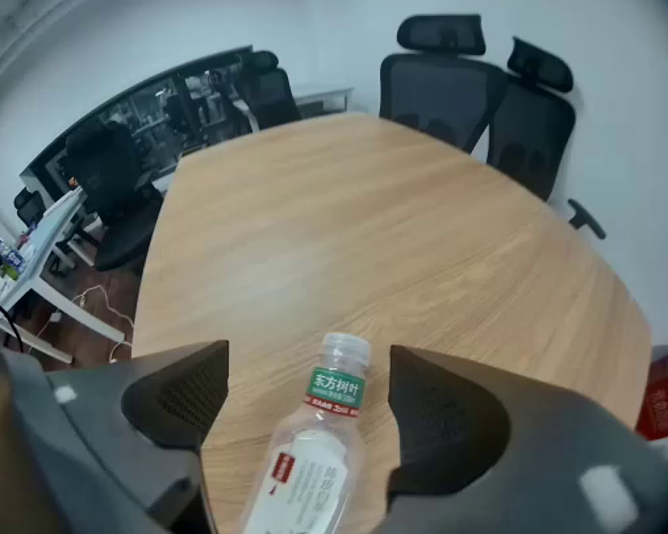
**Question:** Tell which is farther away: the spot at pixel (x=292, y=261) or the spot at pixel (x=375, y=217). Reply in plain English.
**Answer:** Looks like the spot at pixel (x=375, y=217).

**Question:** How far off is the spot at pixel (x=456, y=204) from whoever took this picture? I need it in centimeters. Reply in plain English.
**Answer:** Somewhere near 26.9 cm.

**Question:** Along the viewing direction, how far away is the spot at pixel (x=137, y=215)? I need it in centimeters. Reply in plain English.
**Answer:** Depth: 70.9 cm.

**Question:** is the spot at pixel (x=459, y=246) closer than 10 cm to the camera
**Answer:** nope

